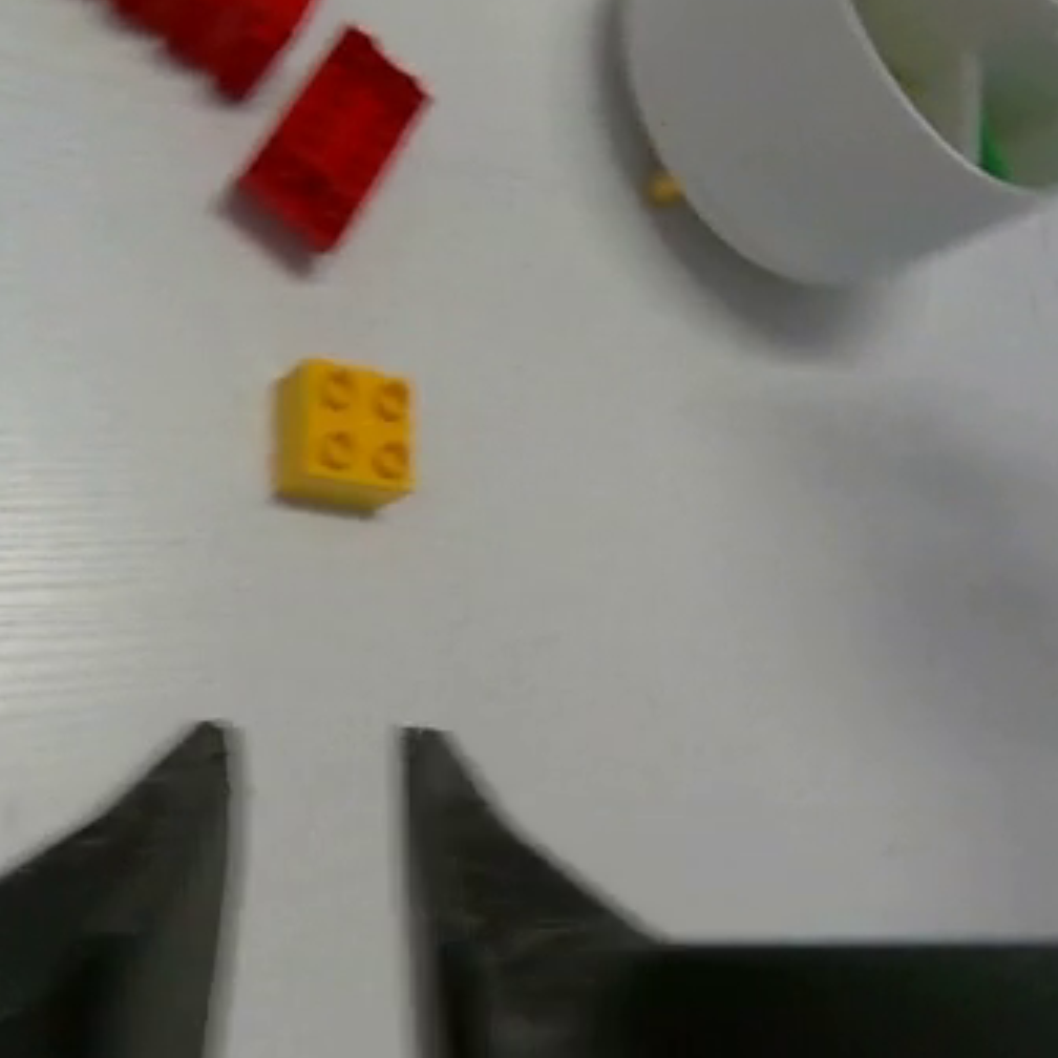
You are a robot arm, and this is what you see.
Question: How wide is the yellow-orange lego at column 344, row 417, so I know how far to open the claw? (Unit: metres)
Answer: roughly 0.034 metres

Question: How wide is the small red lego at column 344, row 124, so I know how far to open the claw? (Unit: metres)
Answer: roughly 0.029 metres

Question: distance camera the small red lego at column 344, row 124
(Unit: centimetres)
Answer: I'd say 33.3 centimetres.

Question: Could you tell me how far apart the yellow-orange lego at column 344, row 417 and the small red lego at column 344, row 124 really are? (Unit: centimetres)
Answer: approx 8.4 centimetres

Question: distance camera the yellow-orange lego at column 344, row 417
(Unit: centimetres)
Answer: Estimated at 31.6 centimetres.

